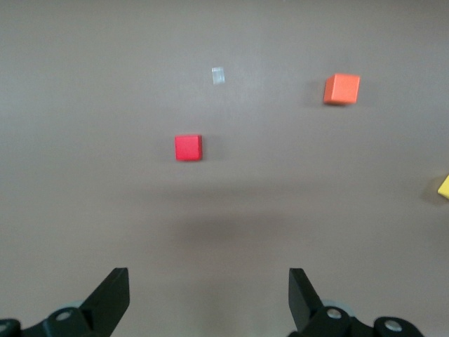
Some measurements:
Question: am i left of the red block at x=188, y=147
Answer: No

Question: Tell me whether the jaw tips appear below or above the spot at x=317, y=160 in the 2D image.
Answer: Below

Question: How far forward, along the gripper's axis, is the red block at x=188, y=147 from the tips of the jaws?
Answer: Around 38.5 centimeters

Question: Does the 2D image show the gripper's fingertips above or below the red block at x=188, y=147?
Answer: Below

